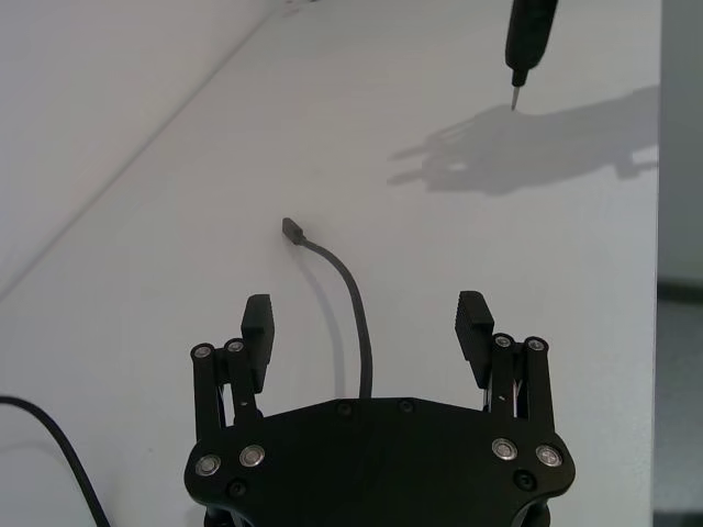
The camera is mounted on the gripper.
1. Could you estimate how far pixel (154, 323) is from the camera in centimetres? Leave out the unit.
37.2
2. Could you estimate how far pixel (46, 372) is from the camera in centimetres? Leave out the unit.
35.6
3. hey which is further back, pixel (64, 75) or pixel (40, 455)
pixel (64, 75)
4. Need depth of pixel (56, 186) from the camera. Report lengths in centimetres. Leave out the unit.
49.4
